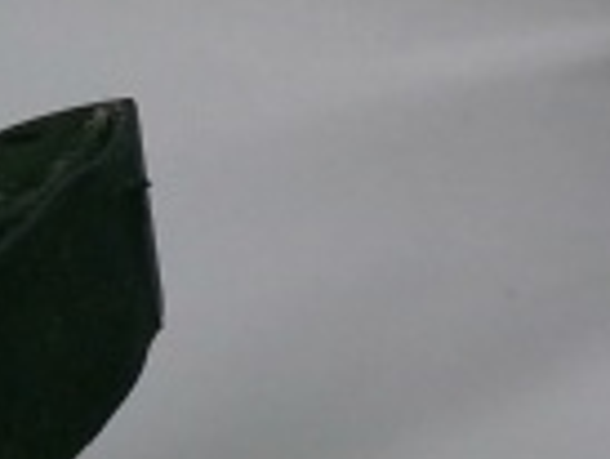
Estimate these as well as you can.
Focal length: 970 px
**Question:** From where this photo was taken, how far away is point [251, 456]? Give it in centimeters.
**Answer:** 19.7 centimeters

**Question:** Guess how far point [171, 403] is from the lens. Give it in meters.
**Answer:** 0.203 meters

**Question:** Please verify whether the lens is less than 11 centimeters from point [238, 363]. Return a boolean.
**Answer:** false

